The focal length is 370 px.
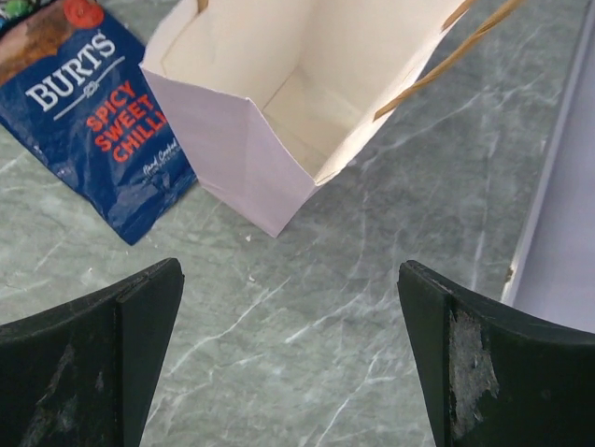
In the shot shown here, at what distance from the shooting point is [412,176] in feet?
1.199

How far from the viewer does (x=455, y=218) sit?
36.9 centimetres

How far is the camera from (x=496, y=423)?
0.077 meters

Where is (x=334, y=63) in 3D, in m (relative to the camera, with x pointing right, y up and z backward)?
(0.033, 0.143, -0.325)

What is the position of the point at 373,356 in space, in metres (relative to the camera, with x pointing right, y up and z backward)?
(0.071, -0.124, -0.342)

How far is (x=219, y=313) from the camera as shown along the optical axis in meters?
0.323

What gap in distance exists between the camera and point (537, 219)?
40.4cm

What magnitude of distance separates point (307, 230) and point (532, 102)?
0.294m

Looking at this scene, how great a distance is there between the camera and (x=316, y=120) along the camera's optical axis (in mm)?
352

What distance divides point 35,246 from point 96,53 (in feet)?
0.550

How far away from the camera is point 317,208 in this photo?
0.346 metres

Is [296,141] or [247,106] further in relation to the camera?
[296,141]

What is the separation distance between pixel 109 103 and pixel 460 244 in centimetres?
34.9

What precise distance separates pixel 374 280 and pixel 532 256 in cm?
19.2

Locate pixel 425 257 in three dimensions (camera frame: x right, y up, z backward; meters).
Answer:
(0.126, -0.034, -0.360)

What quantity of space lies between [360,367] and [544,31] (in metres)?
0.425

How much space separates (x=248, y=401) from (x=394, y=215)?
0.216 m

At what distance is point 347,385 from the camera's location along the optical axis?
0.335 metres

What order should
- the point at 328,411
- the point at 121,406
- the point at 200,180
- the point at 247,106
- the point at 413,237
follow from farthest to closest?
the point at 413,237 > the point at 328,411 > the point at 200,180 > the point at 247,106 > the point at 121,406

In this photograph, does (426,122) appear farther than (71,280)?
Yes

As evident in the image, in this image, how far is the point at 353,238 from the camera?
0.349 meters

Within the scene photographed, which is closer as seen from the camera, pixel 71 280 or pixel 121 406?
pixel 121 406

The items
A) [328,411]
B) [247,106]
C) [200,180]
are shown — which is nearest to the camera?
[247,106]
